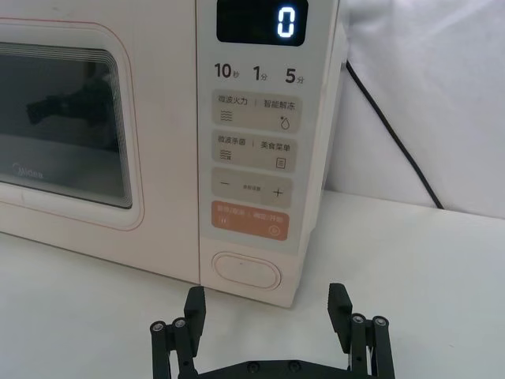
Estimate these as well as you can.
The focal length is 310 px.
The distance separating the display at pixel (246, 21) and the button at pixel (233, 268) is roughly 17.7 cm.
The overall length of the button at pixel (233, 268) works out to 5.8 cm.
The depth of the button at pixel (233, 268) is 25.3 cm.
